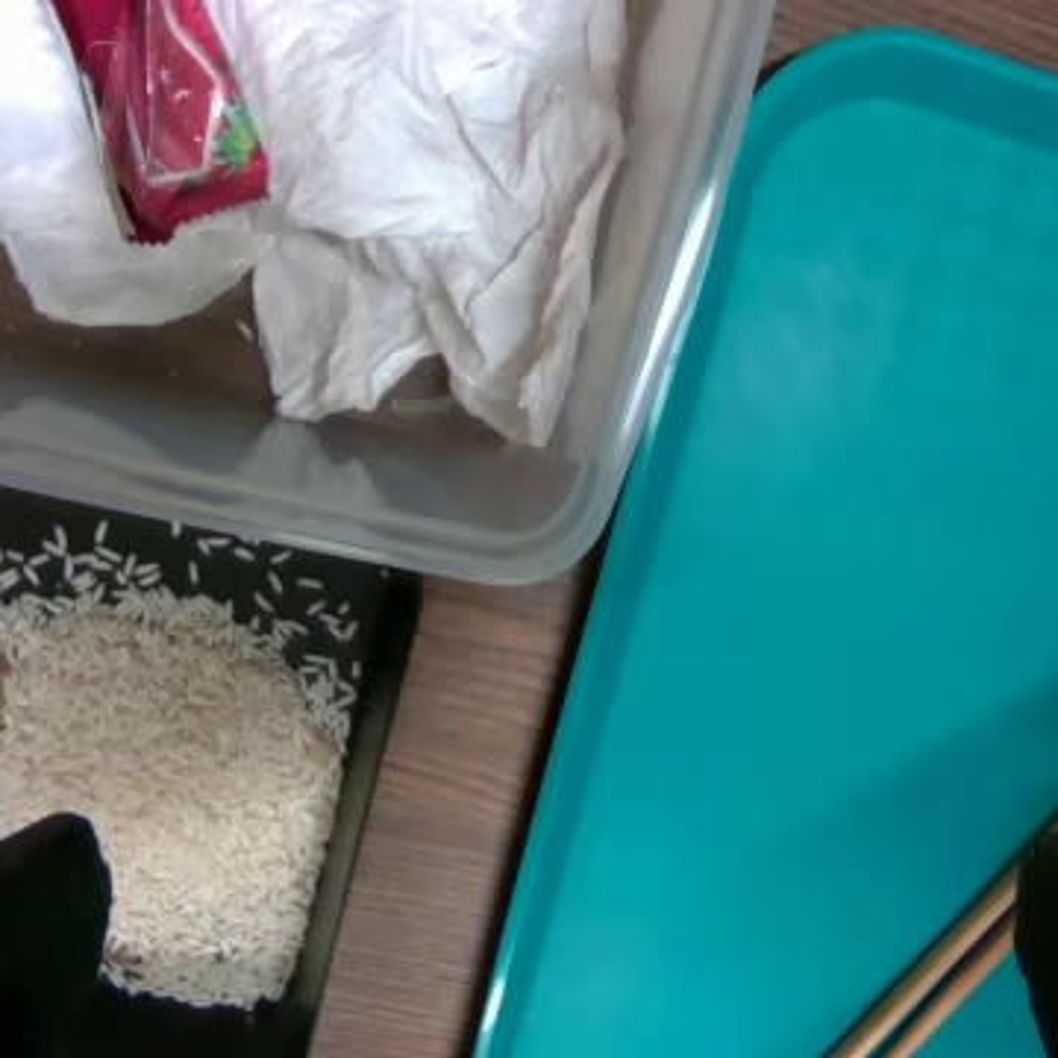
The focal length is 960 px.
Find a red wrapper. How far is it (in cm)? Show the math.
Pixel: (189, 166)
Edges: (98, 125), (235, 79)
Size in the image = √((235 − 98)² + (125 − 79)²) = 145 px
Real size ≈ 3.3 cm
Depth = focal length × real size ÷ size in the image = 960 × 3.3 ÷ 145 = 21.8 cm
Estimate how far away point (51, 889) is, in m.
0.086
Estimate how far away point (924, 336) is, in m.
0.280
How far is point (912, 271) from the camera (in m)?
0.275
